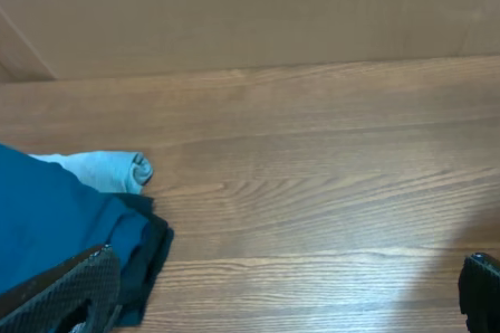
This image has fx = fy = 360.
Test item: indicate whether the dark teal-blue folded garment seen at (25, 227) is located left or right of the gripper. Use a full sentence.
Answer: Aligning the TCP with the dark teal-blue folded garment seen at (25, 227) requires a shift to the left.
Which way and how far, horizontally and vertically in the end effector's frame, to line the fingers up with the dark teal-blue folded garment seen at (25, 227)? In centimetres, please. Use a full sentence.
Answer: To center the dark teal-blue folded garment seen at (25, 227) on the tool axis, the gripper moves 30.1 cm to the left and 19.7 cm down.
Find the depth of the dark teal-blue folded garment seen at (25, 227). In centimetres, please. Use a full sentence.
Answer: The distance between the lens and the dark teal-blue folded garment seen at (25, 227) is 40.4 cm.
